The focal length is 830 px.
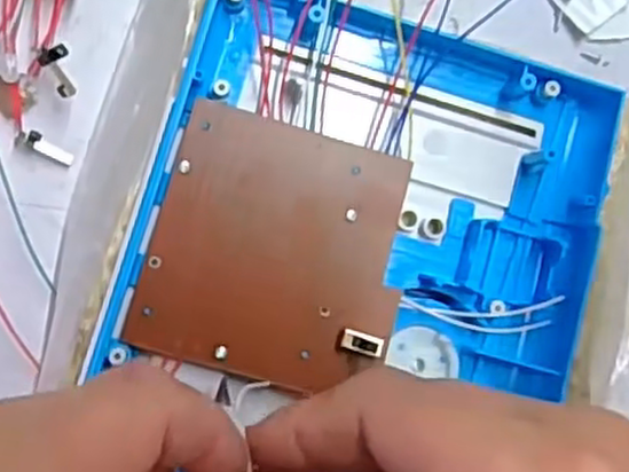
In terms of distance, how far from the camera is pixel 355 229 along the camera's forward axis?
0.806 feet

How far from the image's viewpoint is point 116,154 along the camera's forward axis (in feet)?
0.807

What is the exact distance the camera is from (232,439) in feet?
0.659

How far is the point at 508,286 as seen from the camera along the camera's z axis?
0.261m

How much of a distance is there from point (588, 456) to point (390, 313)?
0.087 metres

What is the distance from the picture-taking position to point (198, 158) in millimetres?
242

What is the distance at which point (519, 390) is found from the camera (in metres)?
0.256

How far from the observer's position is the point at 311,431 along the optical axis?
195mm

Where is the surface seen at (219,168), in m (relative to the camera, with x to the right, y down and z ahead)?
(-0.028, -0.020, 0.243)

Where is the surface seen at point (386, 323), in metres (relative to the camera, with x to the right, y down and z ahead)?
(0.021, 0.025, 0.244)

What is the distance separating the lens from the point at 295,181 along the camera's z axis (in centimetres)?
24.5

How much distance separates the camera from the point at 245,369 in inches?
9.47

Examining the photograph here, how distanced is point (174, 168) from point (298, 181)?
0.036m

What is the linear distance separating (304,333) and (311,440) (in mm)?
51

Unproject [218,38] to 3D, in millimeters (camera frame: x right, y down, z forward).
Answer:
(-29, -59, 245)

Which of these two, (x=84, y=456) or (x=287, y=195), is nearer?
(x=84, y=456)

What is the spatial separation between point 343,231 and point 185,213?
0.152 ft

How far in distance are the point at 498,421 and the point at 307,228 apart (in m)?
0.090

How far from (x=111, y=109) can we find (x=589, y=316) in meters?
0.158
